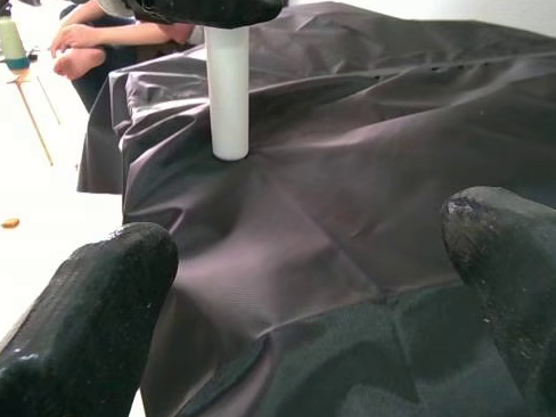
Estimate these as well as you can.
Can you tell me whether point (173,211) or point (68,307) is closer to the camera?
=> point (68,307)
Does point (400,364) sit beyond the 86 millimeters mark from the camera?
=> Yes
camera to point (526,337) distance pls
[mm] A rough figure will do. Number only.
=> 71
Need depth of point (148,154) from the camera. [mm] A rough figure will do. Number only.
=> 307
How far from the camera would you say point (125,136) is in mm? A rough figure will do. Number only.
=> 327
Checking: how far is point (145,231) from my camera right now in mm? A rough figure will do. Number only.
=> 92
